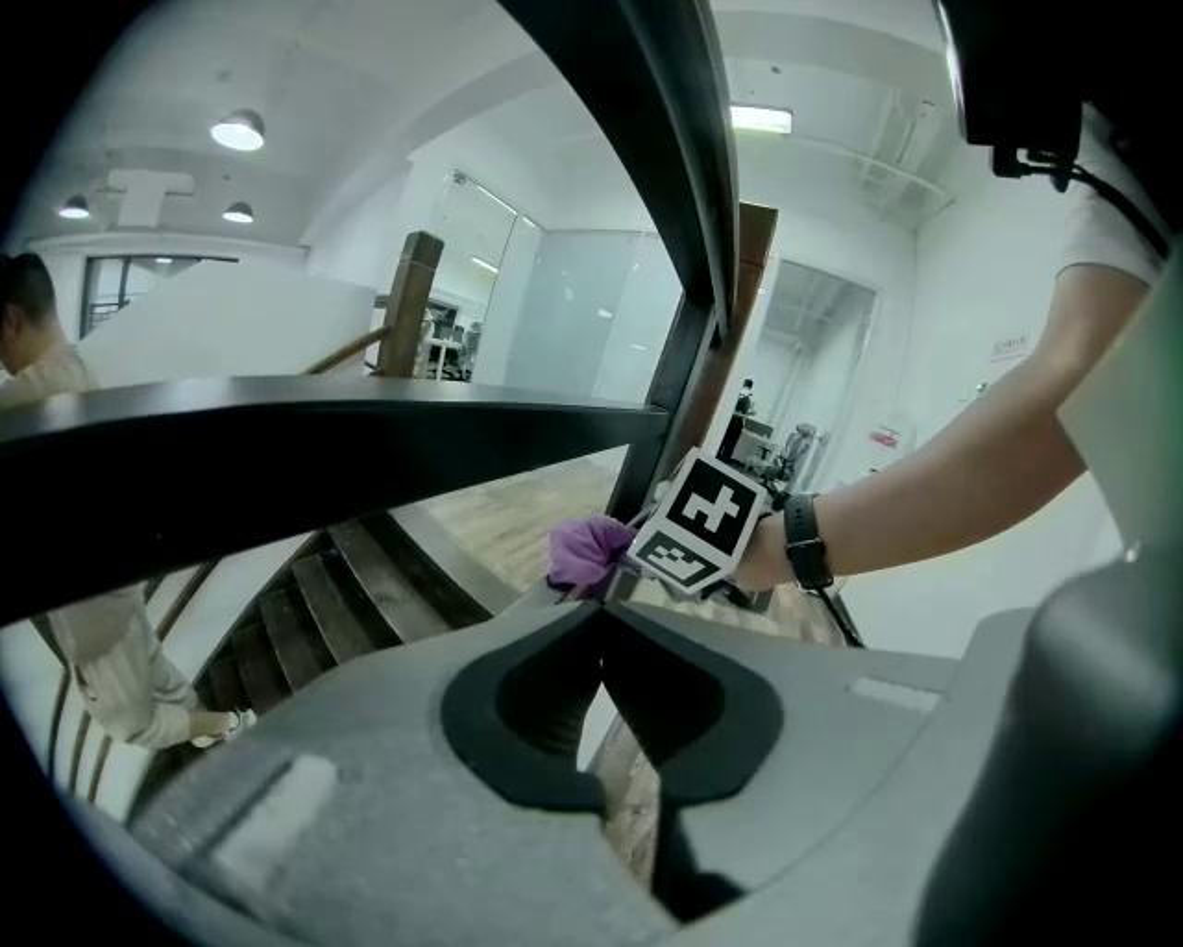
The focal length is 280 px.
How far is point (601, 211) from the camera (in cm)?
226.6
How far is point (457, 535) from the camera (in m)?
1.123
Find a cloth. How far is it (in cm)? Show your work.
Location: (586, 550)
Edges: (550, 538), (616, 568)
Apparent size = sqrt((616 - 550)^2 + (568 - 538)^2) = 72 px
Actual size: about 8.8 cm
Depth = focal length * actual size / apparent size = 280 * 8.8 / 72 = 34.2 cm
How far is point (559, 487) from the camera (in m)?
1.947
